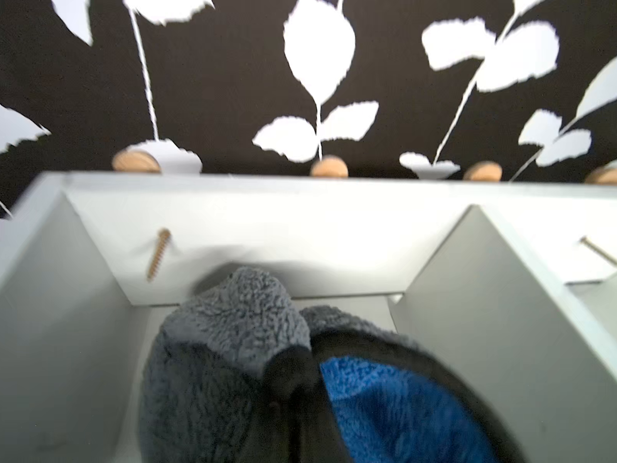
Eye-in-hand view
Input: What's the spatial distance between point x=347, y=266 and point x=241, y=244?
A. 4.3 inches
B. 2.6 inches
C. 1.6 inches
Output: B. 2.6 inches
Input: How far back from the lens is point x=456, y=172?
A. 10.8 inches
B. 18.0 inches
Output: B. 18.0 inches
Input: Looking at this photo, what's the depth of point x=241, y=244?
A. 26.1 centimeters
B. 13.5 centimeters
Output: B. 13.5 centimeters
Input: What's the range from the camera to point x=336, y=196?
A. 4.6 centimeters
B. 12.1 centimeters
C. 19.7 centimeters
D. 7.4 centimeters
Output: B. 12.1 centimeters
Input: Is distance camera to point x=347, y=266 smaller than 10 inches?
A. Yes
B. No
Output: A. Yes
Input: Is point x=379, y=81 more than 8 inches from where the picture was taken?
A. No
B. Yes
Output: B. Yes
